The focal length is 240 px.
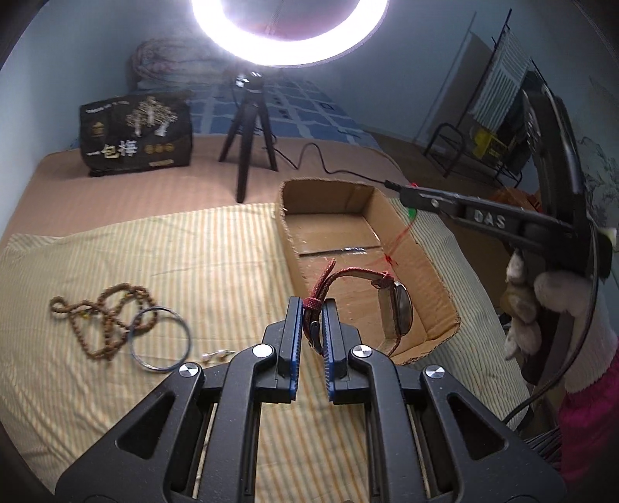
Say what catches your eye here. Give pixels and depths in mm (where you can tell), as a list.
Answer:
- black tripod (248,143): 333 mm
- black printed bag (135,136): 303 mm
- wristwatch (399,310): 119 mm
- black wire rack (445,127)
- dark bangle (161,339)
- striped cloth (194,252): 277 mm

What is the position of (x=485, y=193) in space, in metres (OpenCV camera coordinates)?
(1.657, -0.480, 1.772)

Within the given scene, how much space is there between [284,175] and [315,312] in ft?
1.220

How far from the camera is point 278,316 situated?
0.835 feet

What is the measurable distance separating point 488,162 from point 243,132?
2.294 m

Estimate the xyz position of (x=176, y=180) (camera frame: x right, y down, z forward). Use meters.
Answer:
(-0.234, -0.112, 0.359)

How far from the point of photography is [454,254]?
0.421 meters

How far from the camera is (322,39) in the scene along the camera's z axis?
0.226 m

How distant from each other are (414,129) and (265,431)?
2.278 metres

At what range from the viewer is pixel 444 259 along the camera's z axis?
15.66 inches

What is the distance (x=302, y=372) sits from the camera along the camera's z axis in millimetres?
220

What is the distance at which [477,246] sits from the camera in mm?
1122

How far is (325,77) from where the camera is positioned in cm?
135.9

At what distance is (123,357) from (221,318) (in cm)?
12.4

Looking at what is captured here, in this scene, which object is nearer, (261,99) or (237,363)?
(237,363)

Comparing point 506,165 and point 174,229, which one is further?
point 506,165

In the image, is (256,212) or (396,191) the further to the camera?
(396,191)

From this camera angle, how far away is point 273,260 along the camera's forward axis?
11.93 inches
